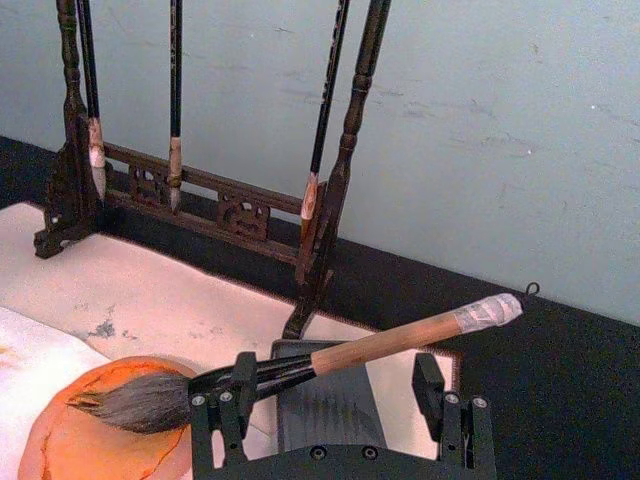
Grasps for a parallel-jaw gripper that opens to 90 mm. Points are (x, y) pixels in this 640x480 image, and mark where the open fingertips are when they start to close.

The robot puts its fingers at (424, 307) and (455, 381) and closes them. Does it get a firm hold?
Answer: Yes

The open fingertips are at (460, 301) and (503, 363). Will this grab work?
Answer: No

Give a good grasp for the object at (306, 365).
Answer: [[376, 327], [393, 395]]

